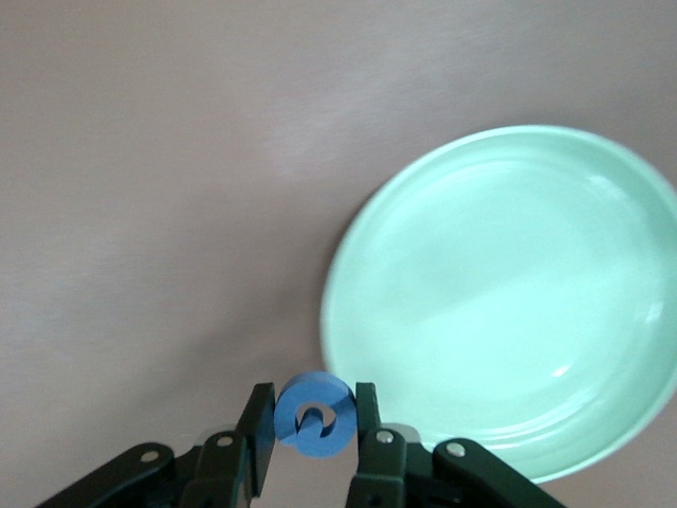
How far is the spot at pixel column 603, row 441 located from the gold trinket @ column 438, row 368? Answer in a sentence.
There isn't a gold trinket in this view.
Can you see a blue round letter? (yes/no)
Yes
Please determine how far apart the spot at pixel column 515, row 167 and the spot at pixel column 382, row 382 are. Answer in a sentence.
The spot at pixel column 515, row 167 and the spot at pixel column 382, row 382 are 14.0 centimetres apart.
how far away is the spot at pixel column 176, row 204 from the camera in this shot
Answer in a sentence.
By my estimate, the spot at pixel column 176, row 204 is 22.1 centimetres from the camera.
